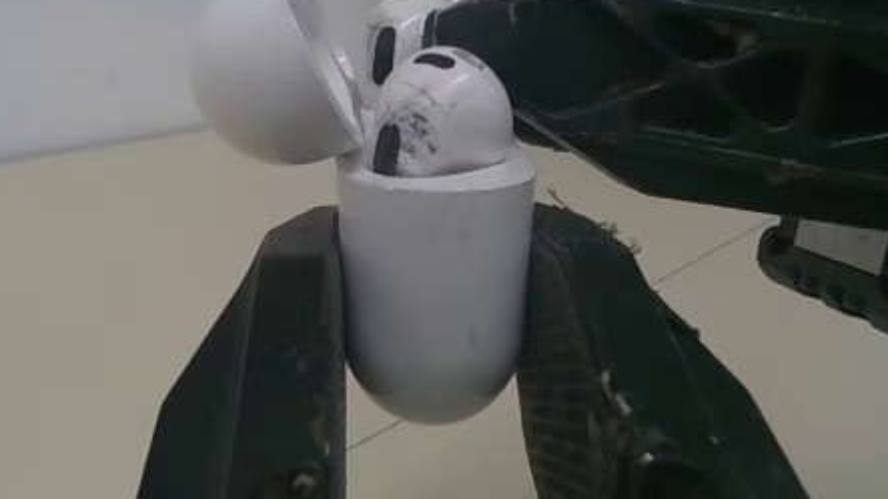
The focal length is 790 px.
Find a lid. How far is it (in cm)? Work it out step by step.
Pixel: (271, 67)
Edge pixels: (198, 108), (334, 43)
Size in the image = sqrt((334 - 198)^2 + (108 - 43)^2) = 151 px
True size: about 1.5 cm
Depth = focal length * true size / size in the image = 790 * 1.5 / 151 = 7.8 cm
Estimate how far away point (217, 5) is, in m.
0.079
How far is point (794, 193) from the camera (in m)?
0.080
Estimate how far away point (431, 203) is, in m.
0.075
